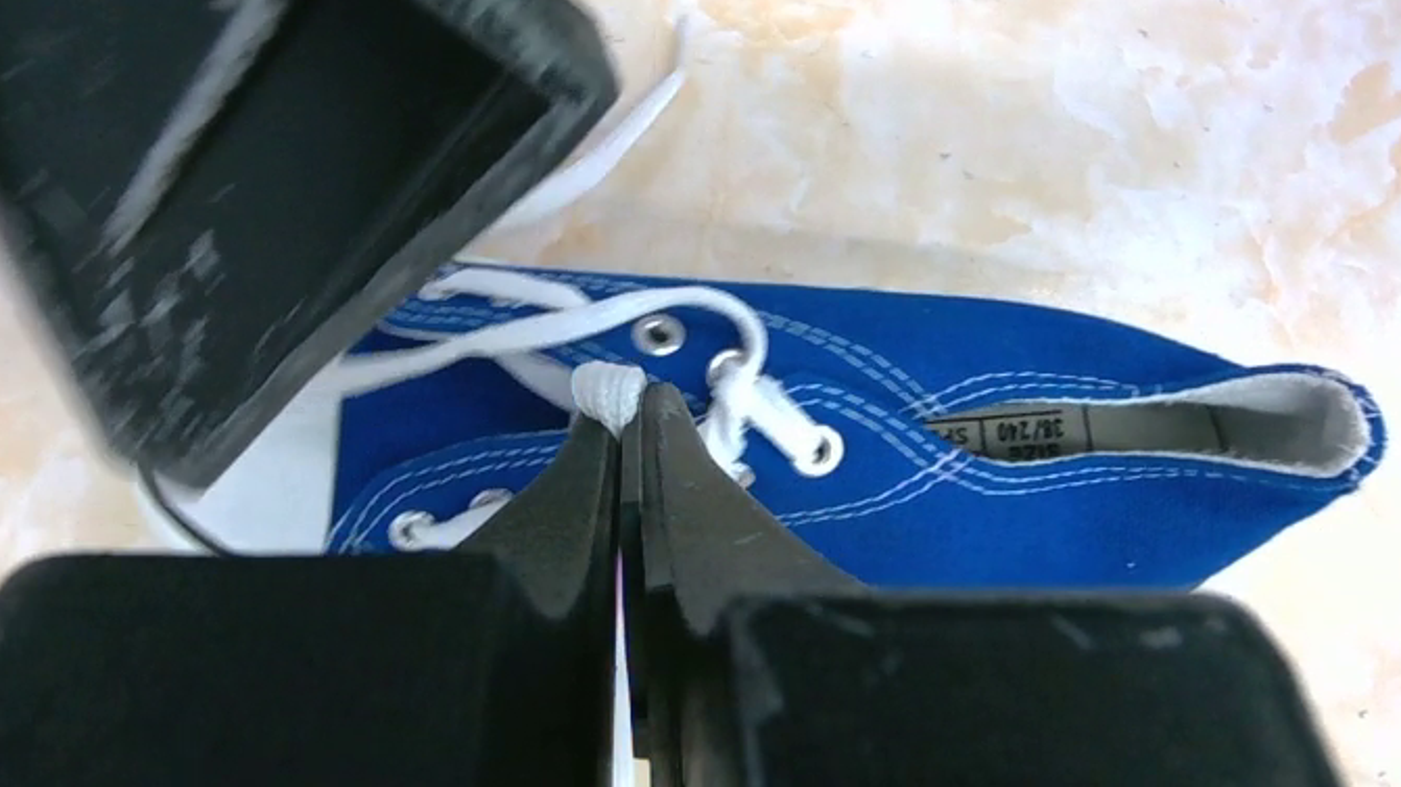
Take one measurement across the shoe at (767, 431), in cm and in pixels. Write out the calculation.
Physical size ≈ 19.9 cm
Edge pixels: (309, 403), (1372, 468)
Apparent size = sqrt((1372 - 309)^2 + (468 - 403)^2) = 1065 px
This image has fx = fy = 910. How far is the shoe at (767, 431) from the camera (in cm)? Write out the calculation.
Depth = focal length * physical size / apparent size = 910 * 19.9 / 1065 = 17.0 cm
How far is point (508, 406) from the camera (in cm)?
19.1
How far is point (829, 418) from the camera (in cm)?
16.9
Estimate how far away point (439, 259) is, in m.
0.084
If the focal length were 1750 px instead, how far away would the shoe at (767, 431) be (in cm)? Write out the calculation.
Depth = focal length * physical size / apparent size = 1750 * 19.9 / 1065 = 32.7 cm
